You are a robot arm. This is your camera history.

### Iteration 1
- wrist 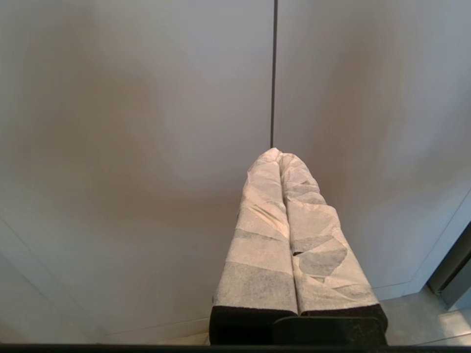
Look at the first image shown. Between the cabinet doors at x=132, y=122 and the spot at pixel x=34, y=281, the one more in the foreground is the cabinet doors at x=132, y=122.
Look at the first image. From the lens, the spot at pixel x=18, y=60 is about 379 mm away.

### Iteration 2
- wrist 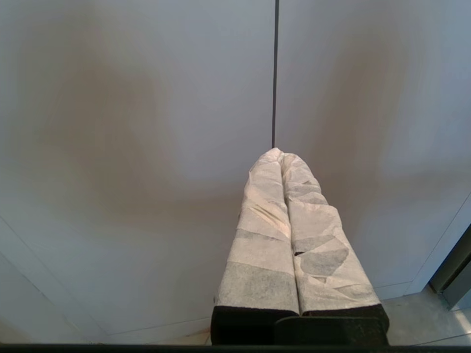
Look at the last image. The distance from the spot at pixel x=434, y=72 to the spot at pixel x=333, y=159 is 200 mm.
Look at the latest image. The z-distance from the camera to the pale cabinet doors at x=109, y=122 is 450 mm.
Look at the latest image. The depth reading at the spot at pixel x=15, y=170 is 487 mm.
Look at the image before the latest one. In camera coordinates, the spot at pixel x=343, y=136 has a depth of 525 mm.
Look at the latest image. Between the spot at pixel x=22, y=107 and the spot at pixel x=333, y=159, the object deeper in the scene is the spot at pixel x=333, y=159.
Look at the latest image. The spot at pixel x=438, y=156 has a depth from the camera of 585 mm.
